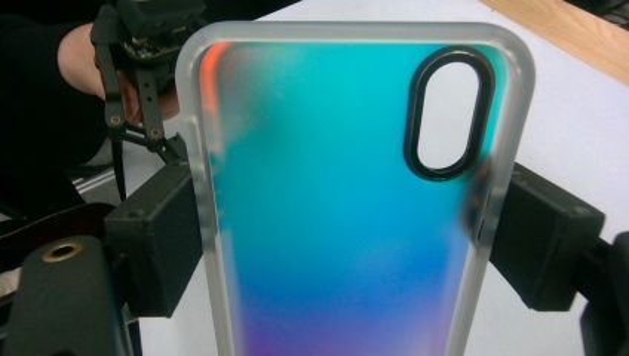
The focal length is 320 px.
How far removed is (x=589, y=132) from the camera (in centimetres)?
28.6

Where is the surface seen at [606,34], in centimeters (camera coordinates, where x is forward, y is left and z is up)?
(37.8, -34.5, 17.0)

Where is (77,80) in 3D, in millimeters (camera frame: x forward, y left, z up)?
(260, 191, 80)

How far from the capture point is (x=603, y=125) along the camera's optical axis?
28.8 cm

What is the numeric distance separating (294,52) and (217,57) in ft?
0.05

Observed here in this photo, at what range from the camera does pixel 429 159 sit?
302 mm

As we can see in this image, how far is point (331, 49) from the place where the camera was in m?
0.07

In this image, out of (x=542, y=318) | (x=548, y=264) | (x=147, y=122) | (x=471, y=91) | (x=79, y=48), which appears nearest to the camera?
(x=548, y=264)

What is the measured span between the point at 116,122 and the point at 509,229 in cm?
20.4

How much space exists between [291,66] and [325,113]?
0.01 metres

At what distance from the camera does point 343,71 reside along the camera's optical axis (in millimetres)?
68

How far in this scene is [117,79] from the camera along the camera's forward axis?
0.20 m

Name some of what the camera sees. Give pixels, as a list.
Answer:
- phone case (341, 215)

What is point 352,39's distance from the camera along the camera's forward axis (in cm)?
6.5

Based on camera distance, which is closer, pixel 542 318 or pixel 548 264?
pixel 548 264

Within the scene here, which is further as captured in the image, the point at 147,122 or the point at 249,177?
the point at 147,122

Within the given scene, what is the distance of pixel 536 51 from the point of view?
35.5cm

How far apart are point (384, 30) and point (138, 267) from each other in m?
0.07
